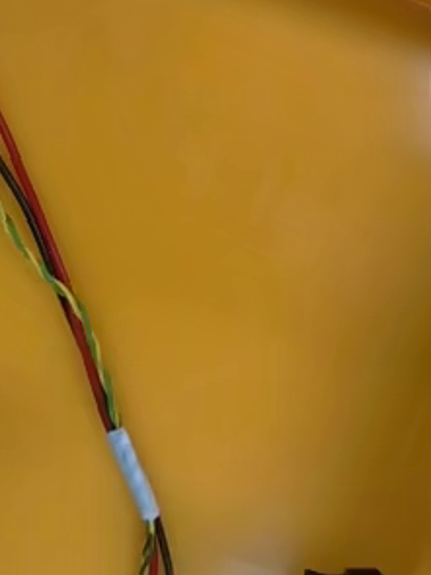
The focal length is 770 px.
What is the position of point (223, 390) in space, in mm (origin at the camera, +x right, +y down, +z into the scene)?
(1, 23, 175)

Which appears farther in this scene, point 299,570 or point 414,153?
point 299,570

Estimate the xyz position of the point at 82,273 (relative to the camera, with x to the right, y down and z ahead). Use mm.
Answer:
(-28, -3, 162)

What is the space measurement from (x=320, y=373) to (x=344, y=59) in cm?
6.9

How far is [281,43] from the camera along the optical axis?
0.15 metres

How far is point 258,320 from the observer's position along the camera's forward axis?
172mm

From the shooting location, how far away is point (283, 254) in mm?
168

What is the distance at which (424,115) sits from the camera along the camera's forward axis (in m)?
0.16

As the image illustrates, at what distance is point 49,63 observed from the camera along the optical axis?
14.8cm

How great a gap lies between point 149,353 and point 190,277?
0.063 ft

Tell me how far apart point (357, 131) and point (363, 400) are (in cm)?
6.1

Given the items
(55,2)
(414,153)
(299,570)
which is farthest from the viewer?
(299,570)

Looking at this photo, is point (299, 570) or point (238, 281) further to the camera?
point (299, 570)

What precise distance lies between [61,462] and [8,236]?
0.05 metres

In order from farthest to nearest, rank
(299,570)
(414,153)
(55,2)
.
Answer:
1. (299,570)
2. (414,153)
3. (55,2)

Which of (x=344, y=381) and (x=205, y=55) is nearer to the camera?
(x=205, y=55)

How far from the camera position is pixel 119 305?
16.6 cm

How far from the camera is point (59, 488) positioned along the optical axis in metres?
0.18

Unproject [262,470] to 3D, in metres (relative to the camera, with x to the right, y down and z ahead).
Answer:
(0.010, 0.042, 0.183)

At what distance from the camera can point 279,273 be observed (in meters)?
0.17

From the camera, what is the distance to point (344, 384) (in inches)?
7.06

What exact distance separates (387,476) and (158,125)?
0.320 ft
